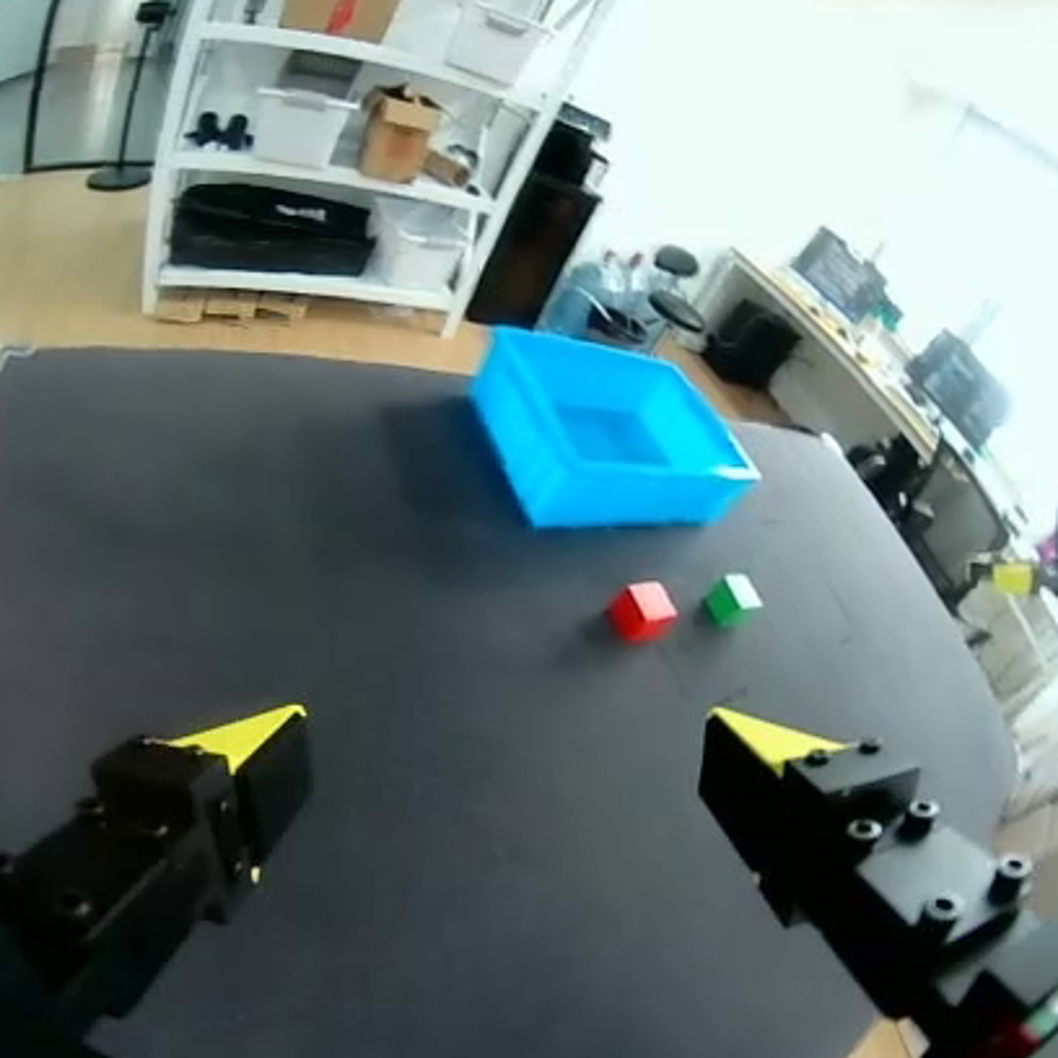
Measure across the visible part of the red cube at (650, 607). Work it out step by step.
Real size ≈ 4.5 cm
Opposite edges: (613, 626), (671, 597)
Size in pixels = √((671 − 613)² + (626 − 597)²) = 65 px
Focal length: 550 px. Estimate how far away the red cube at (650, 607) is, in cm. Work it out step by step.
Distance from the camera = focal length × real size / size in pixels = 550 × 4.5 / 65 = 38.1 cm
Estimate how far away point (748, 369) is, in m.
2.874
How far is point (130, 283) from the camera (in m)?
1.446
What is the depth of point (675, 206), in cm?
218.9
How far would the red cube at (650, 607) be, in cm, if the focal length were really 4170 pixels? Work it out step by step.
Distance from the camera = focal length × real size / size in pixels = 4170 × 4.5 / 65 = 288.7 cm
